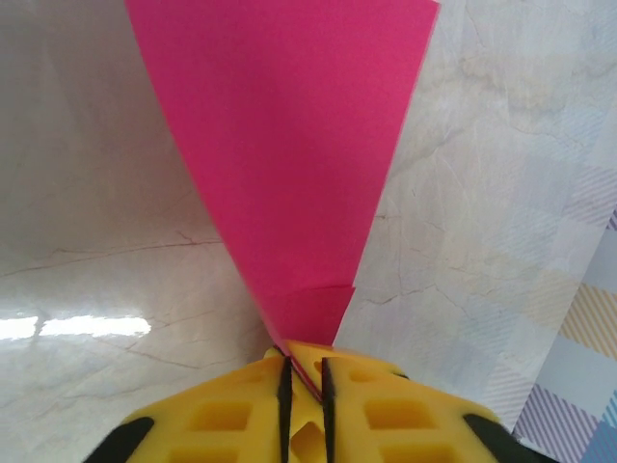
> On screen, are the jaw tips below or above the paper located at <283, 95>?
below
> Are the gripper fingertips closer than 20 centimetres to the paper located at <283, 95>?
yes
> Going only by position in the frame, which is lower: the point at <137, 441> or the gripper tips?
the point at <137, 441>
